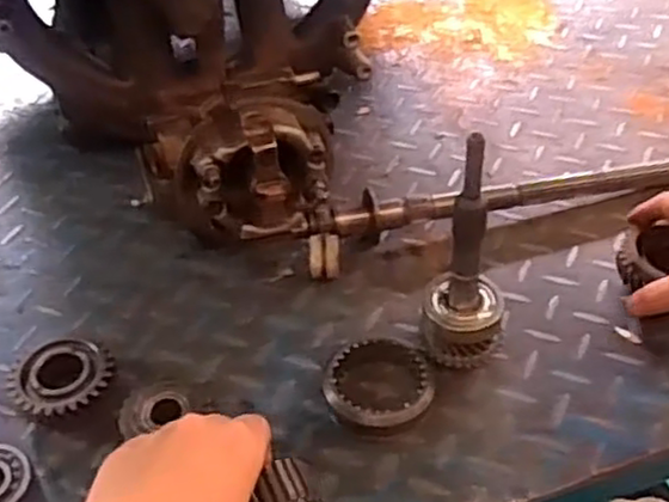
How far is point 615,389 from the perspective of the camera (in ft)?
1.72

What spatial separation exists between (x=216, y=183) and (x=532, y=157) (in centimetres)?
29.6

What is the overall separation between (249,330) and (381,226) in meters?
0.13

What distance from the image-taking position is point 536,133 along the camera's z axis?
0.72 meters

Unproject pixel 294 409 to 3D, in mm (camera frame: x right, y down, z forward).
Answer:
(-26, 103, 522)

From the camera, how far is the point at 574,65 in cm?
78.6

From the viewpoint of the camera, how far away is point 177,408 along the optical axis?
0.50 m

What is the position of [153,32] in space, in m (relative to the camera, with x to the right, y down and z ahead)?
(-0.130, -0.157, 0.575)

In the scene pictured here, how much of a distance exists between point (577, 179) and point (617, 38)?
241 millimetres

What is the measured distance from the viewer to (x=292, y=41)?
63.9cm

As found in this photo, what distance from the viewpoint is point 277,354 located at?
0.56m

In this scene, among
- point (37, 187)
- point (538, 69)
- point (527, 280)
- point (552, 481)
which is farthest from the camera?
point (538, 69)

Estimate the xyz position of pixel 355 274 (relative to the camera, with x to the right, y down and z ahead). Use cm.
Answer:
(1.6, 1.8, 60.8)

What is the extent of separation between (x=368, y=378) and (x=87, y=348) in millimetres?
188

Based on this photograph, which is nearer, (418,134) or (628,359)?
(628,359)

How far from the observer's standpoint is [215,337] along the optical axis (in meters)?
0.57

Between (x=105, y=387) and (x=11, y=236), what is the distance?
0.22m

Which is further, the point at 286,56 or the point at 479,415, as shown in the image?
the point at 286,56

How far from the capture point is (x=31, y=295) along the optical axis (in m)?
0.61

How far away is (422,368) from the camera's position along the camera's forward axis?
1.700 feet

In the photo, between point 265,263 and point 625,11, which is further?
point 625,11

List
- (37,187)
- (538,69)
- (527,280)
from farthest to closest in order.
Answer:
(538,69), (37,187), (527,280)

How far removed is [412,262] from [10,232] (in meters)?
0.34
